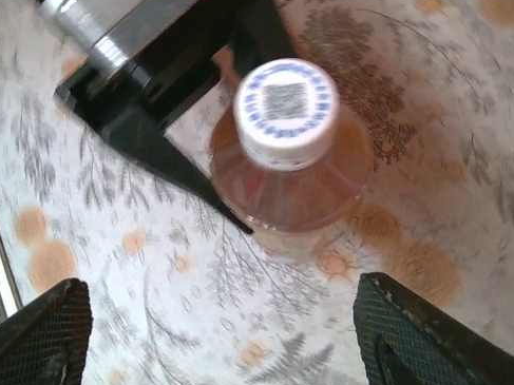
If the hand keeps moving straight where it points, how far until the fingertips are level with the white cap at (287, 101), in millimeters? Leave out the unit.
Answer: 41
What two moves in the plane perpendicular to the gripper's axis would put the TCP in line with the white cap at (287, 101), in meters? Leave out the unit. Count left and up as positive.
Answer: -0.019, 0.033
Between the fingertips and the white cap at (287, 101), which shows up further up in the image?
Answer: the white cap at (287, 101)
